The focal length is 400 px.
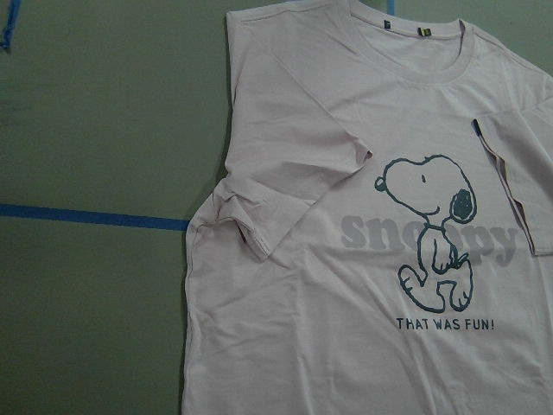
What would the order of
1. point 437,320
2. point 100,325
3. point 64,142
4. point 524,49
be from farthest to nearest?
point 524,49 > point 437,320 > point 64,142 > point 100,325

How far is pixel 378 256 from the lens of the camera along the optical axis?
0.396m

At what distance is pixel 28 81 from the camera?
0.358 m

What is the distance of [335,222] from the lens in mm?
395

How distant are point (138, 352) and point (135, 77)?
0.822 ft

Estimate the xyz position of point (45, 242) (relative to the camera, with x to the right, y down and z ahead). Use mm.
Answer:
(-188, 26, 326)

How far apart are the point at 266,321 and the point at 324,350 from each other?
0.058 metres

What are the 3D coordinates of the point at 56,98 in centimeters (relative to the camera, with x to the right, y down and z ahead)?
(-19.8, -10.0, 36.1)

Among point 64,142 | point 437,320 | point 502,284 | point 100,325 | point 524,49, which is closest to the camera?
point 100,325

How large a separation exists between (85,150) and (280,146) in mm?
179

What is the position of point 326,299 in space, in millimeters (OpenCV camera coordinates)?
(45, 83, 370)

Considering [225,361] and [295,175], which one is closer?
[225,361]

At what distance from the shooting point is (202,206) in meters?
0.360

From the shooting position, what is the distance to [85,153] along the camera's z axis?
0.353 meters

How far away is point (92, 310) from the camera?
1.051 feet

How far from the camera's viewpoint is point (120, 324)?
1.059 ft

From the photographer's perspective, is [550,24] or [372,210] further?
[550,24]

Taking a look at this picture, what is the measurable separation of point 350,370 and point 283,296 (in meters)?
0.088

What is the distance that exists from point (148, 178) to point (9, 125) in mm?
123

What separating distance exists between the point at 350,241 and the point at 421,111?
185 mm

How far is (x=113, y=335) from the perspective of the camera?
319mm

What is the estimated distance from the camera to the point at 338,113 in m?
0.432
